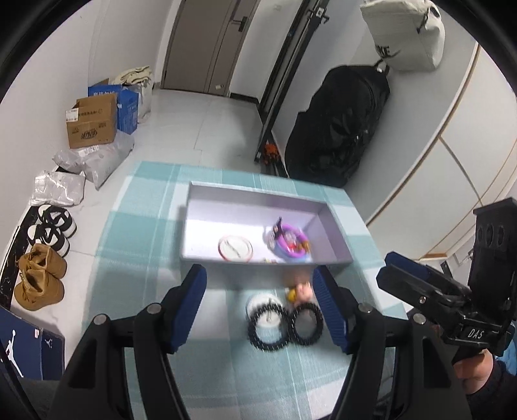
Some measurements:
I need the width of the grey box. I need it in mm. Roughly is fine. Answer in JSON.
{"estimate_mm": 114}
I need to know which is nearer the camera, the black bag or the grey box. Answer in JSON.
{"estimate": "grey box"}
